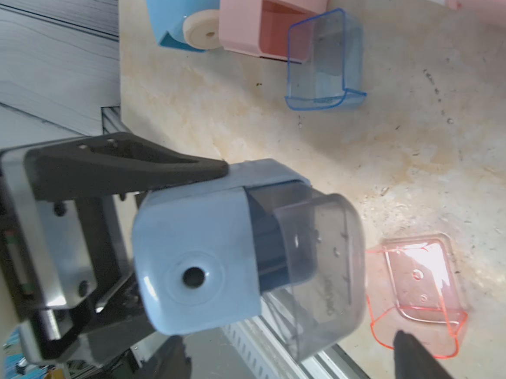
[request] Given the gripper's current pointing direction, how far ahead of the fingertips is the blue-rimmed tray at x=324, y=60, in inches? Return JSON.
[reply] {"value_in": 6.8}
[request] tell me up or down in the wrist image to point at the blue-rimmed tray at x=324, y=60
Return JSON.
[reply] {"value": "up"}
[request] Left or right of the gripper: the blue-rimmed tray at x=324, y=60? Return JSON.
[reply] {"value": "right"}
